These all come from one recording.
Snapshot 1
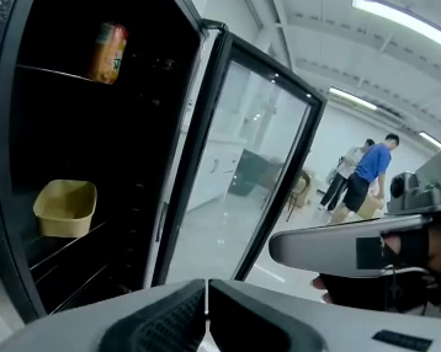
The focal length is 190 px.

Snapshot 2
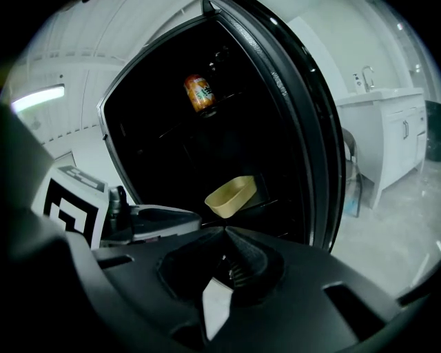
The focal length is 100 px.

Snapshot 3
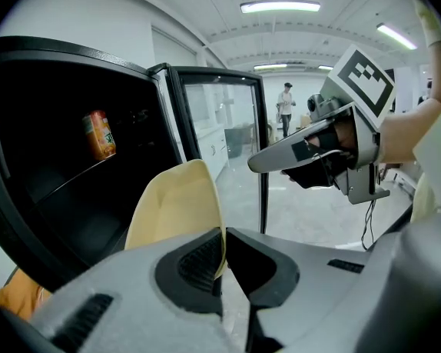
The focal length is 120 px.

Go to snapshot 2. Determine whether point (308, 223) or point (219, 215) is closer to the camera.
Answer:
Point (308, 223)
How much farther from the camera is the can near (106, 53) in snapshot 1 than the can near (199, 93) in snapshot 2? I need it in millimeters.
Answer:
42 millimeters
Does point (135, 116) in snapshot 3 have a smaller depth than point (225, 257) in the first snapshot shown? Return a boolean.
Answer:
True
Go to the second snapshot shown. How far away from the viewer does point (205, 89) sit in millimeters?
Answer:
209 millimeters
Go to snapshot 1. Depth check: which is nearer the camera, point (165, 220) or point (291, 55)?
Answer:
Point (165, 220)
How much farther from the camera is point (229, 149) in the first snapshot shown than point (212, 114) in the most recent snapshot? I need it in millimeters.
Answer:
128 millimeters
